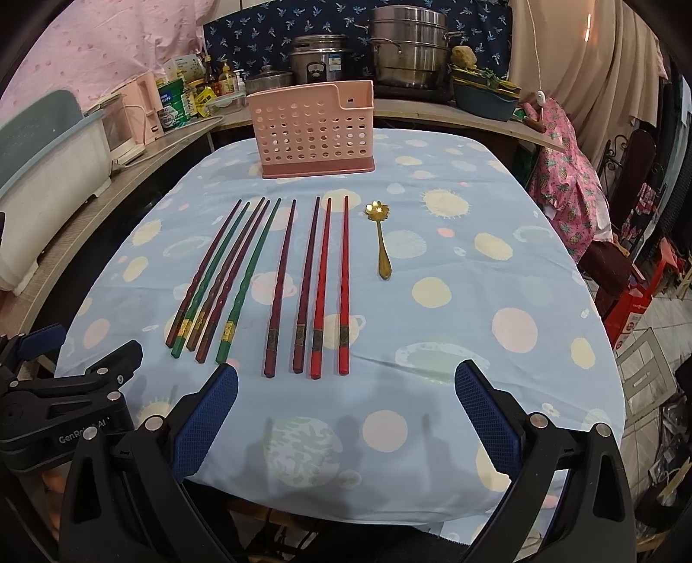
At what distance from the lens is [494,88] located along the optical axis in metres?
0.524

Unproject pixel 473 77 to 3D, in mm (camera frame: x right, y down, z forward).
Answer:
(375, -634, 541)

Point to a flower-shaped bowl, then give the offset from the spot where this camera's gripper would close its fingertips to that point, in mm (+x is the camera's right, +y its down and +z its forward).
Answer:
[381, 238], offset (35, -93, 156)

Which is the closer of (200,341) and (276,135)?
(200,341)

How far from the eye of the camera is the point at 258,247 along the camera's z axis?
11.17 inches

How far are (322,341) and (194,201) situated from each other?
0.352 metres

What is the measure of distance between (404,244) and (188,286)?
9.35 inches

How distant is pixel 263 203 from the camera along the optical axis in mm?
348

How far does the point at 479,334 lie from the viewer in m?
0.201

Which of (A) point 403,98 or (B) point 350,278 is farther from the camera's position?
(A) point 403,98

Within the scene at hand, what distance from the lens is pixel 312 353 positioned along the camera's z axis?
7.91 inches

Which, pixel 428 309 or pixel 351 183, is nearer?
pixel 428 309

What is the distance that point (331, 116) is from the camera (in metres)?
0.324

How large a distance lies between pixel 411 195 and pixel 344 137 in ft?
0.444

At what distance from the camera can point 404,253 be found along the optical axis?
267mm

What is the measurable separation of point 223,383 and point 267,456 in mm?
93

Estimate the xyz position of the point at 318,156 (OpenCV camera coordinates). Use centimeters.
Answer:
(-4.4, -20.6, 37.3)

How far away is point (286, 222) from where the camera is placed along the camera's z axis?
314 mm

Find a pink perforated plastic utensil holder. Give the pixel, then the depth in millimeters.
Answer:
[314, 128], 338 millimeters

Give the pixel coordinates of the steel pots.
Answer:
[407, 48]
